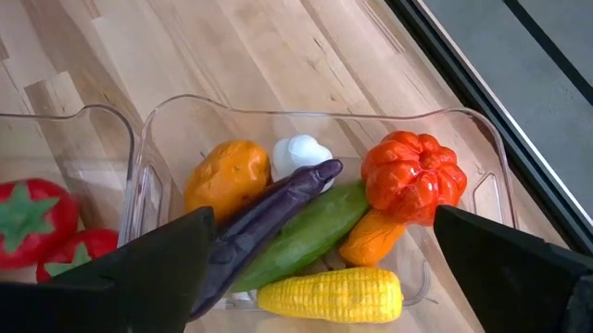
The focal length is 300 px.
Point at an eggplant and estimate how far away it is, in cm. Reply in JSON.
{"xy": [244, 237], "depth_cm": 21.4}
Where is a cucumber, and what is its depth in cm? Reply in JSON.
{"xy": [311, 232], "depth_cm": 25.6}
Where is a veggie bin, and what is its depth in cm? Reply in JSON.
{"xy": [192, 123], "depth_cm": 31.3}
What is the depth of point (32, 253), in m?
0.223
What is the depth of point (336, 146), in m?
0.321
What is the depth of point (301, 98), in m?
0.331
